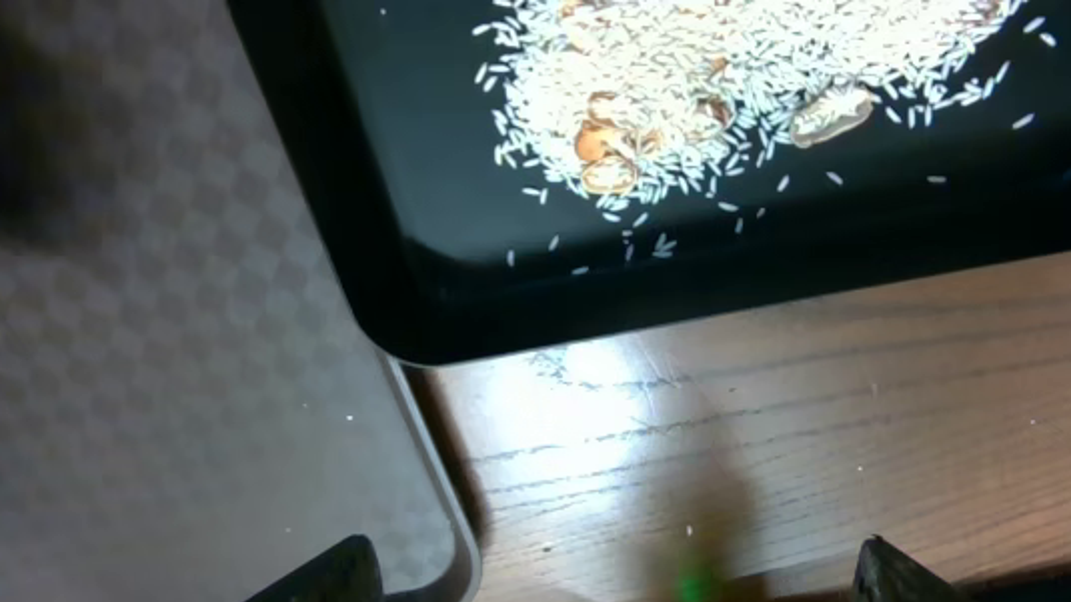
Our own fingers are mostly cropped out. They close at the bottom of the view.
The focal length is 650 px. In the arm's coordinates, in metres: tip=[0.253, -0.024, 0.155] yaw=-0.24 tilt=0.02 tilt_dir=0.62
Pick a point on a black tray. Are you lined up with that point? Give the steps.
Black tray: pixel (1069, 183)
Spot straight below the gripper: (606, 274)
Offset right in the picture ≈ 0.164 m
Offset up in the picture ≈ 0.036 m
Picture right, in the arm's axes = (cos(yaw), sin(yaw)) = (cos(-0.24), sin(-0.24)) = (0.971, -0.238)
Picture up, in the arm's axes = (-sin(yaw), cos(yaw)) = (0.238, 0.971)
Move = offset right * picture right + offset up * picture up = 0.164 * (0.971, -0.238) + 0.036 * (0.238, 0.971) = (0.168, -0.004) m
Target = tip + move = (0.253, -0.024) + (0.168, -0.004) = (0.421, -0.028) m
Length of the move = sqrt(0.168^2 + (-0.004)^2) = 0.168 m
Lined up (within 0.02 m)? 0.168 >= 0.02, so no
